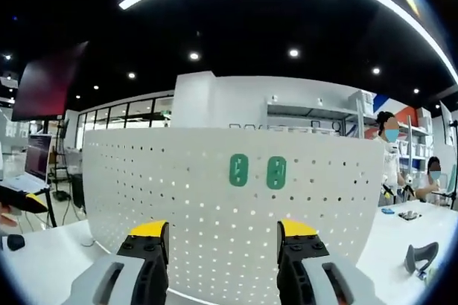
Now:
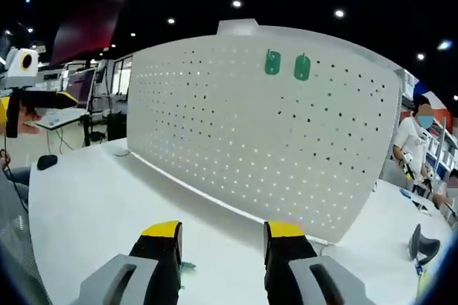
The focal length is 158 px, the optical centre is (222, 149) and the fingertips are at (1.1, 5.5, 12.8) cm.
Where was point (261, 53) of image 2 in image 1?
[223, 159]
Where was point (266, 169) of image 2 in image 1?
[247, 256]
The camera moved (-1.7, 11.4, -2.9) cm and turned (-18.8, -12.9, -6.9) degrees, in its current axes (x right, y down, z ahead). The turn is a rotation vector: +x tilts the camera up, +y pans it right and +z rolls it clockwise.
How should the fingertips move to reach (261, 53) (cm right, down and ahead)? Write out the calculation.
Same point in image 1: (223, 159)
Lens distortion: too large to triangulate
Estimated depth: about 23.5 cm
Right of the camera: about 6.7 cm
Down from the camera: about -17.1 cm
From the fingertips = (right, down, depth) - fingertips = (6.7, -17.1, 23.5) - (1.1, 5.5, 12.8) = (5.6, -22.6, 10.7) cm
Would closing now pinch that exact spot? no
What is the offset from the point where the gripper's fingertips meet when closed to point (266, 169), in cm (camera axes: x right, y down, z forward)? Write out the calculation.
Same point in image 1: (247, 256)
Lens distortion: too large to triangulate
Estimated depth: about 28.1 cm
Right of the camera: about 8.0 cm
Down from the camera: about 3.6 cm
From the fingertips = (right, down, depth) - fingertips = (8.0, 3.6, 28.1) - (1.1, 5.5, 12.8) = (6.9, -1.9, 15.3) cm
Would closing now pinch that exact spot? no
